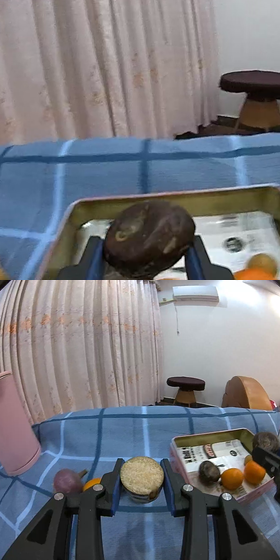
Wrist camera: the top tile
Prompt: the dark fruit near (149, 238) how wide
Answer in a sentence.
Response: The real-world width of the dark fruit near (149, 238) is close to 3.1 cm.

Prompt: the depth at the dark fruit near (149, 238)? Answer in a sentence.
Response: The picture puts the dark fruit near (149, 238) at a depth of 10.5 cm.

